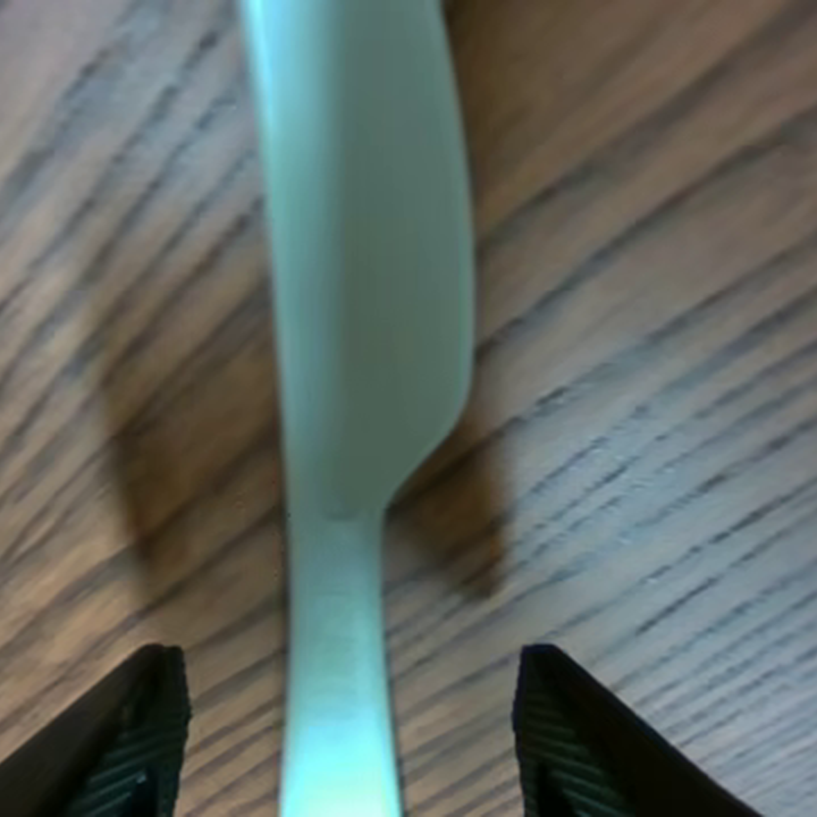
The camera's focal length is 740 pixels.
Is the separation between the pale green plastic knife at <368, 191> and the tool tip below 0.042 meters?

No

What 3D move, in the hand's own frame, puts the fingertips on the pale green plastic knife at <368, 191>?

Right: 0.003 meters / up: 0.059 meters / forward: 0.009 meters

